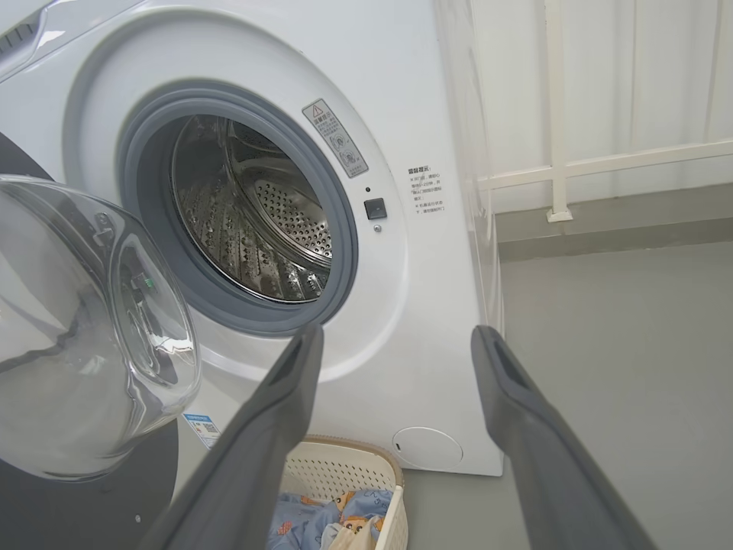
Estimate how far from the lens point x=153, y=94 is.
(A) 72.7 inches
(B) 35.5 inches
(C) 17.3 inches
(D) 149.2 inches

(C) 17.3 inches

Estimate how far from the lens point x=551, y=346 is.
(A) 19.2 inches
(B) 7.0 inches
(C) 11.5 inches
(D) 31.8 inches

(D) 31.8 inches

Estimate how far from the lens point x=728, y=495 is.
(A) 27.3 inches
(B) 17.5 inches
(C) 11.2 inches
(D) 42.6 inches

(B) 17.5 inches

